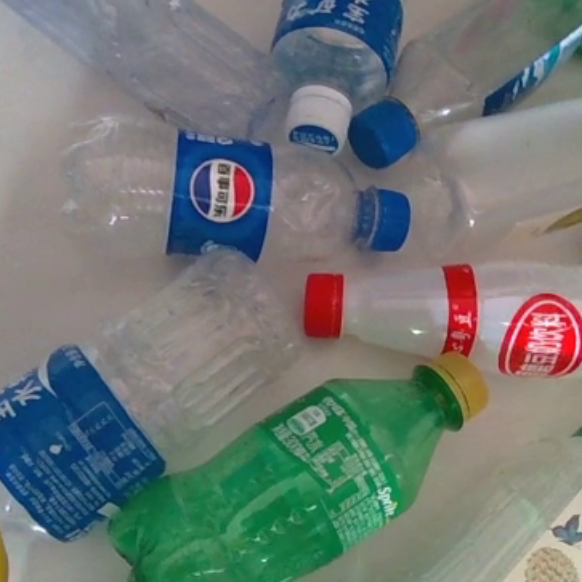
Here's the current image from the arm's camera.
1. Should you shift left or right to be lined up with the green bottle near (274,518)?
Left
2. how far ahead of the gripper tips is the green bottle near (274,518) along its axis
Approximately 9.9 cm
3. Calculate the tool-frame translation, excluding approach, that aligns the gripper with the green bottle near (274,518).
Left: 1.4 cm, down: 9.1 cm
